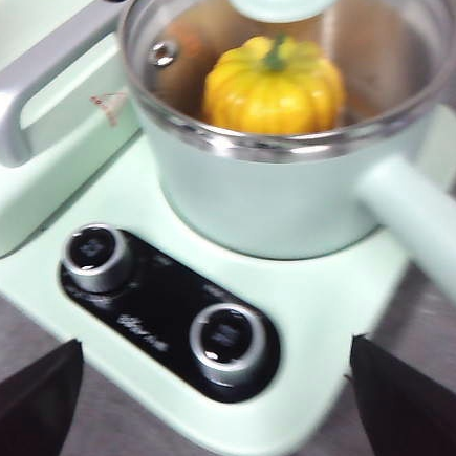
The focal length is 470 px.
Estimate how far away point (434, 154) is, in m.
0.288
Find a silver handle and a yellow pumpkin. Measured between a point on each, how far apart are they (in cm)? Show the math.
Silver handle: at (4, 96), depth: about 24.5 cm
Yellow pumpkin: at (277, 86), depth: about 25.8 cm
Offset across the image: about 14.3 cm
Depth offset = 25.8 - 24.5 = 1.3 cm
Distance = sqrt(offset across the image^2 + depth offset^2) = sqrt(14.3^2 + 1.3^2) = 14.4 cm
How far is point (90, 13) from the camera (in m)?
0.273
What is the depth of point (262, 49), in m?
0.275
